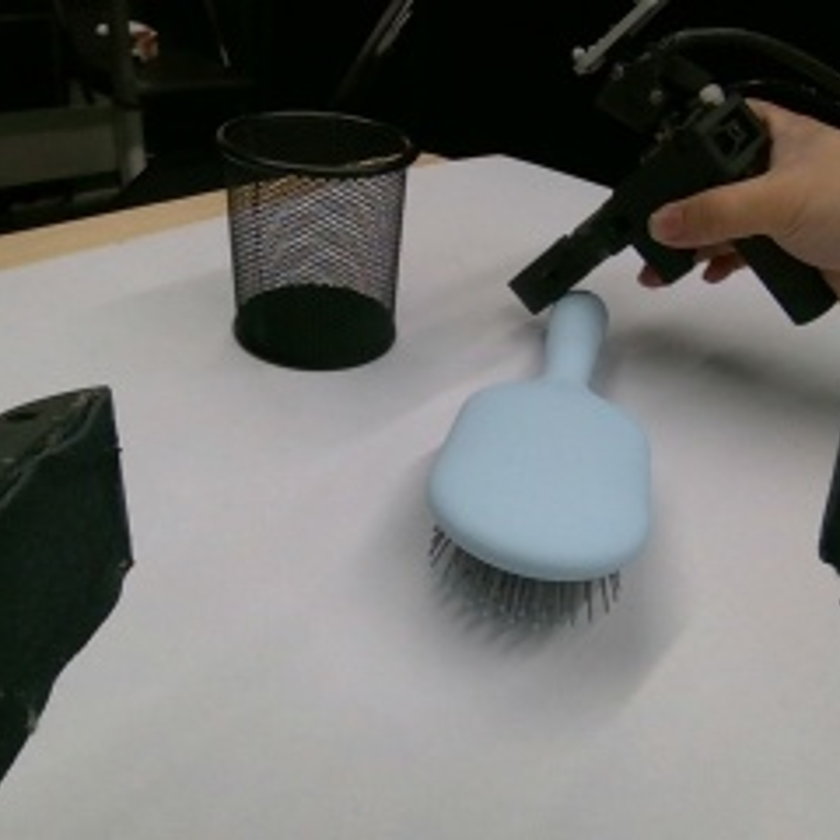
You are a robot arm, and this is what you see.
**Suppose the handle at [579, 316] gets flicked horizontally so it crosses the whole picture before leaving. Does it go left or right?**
left

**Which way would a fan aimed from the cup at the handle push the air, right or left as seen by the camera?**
right

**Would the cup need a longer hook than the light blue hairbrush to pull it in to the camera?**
yes

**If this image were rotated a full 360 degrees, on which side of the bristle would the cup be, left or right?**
left

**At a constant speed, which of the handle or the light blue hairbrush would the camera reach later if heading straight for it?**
the handle

